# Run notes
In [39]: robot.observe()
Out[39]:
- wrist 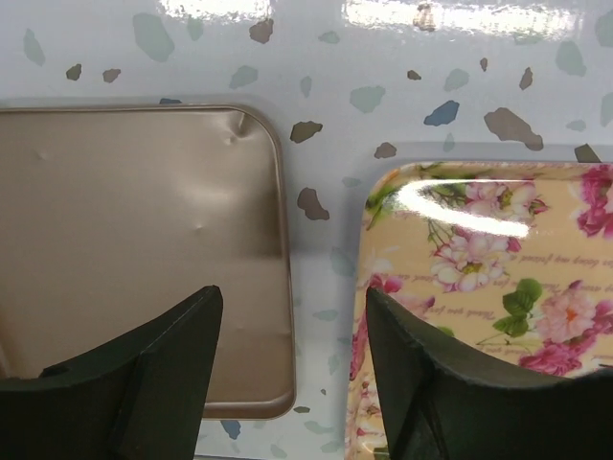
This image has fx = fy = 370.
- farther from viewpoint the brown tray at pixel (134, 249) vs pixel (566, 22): The brown tray at pixel (134, 249).
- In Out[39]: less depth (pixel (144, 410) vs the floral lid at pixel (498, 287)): Pixel (144, 410).
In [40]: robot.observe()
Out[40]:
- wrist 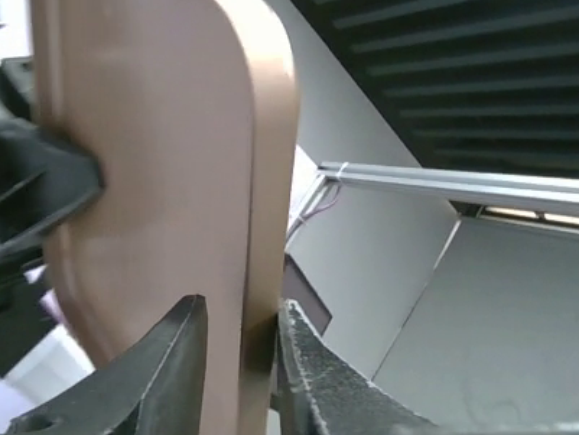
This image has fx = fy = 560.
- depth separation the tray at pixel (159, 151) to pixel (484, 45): 91.3 inches.
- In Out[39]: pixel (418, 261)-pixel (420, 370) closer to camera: Pixel (420, 370).
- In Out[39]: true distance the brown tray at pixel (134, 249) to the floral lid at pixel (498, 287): 7.5 inches.
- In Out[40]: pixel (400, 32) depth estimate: 105.5 inches.
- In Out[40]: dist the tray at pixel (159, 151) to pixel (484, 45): 102.2 inches.
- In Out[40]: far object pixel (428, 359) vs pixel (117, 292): Pixel (428, 359).
